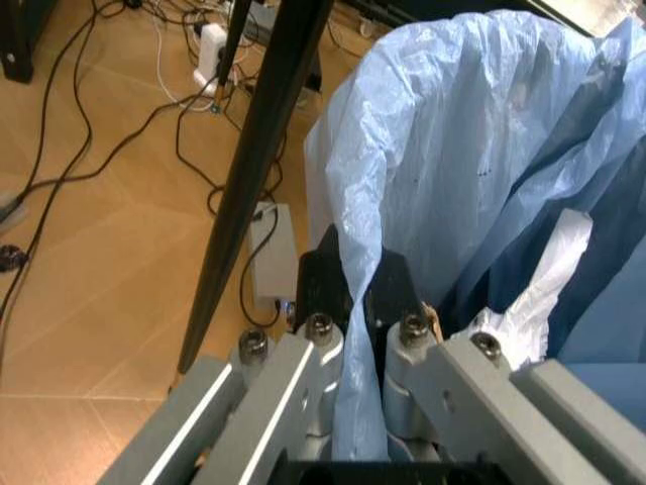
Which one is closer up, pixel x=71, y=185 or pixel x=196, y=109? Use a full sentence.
Of pixel x=71, y=185 and pixel x=196, y=109, the camera is closer to pixel x=71, y=185.
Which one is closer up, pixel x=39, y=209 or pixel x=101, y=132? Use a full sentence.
Of pixel x=39, y=209 and pixel x=101, y=132, the camera is closer to pixel x=39, y=209.
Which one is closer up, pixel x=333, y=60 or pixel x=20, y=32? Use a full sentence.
Of pixel x=333, y=60 and pixel x=20, y=32, the camera is closer to pixel x=20, y=32.
